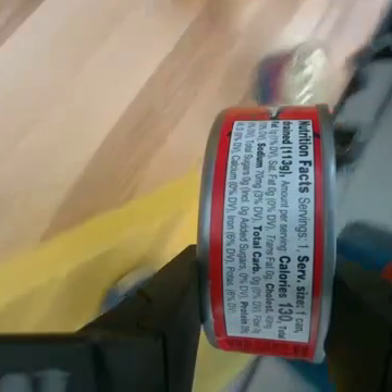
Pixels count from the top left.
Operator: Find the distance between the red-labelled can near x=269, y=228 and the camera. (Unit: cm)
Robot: 8.6 centimetres.
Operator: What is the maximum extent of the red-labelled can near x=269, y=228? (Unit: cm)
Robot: 6.9 centimetres.
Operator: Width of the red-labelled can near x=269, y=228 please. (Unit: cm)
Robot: 3.3 centimetres.
